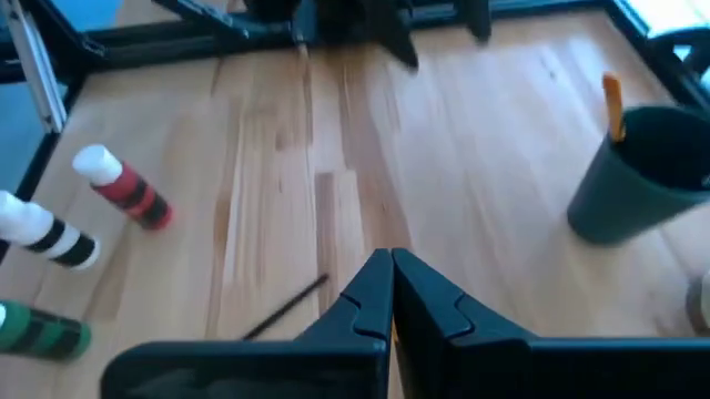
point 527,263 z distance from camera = 315 mm.
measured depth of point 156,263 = 341 mm.
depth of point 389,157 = 386 mm.
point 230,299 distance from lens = 318 mm.
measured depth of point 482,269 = 315 mm.
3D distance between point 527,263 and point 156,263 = 343 mm.
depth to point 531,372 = 35 mm.
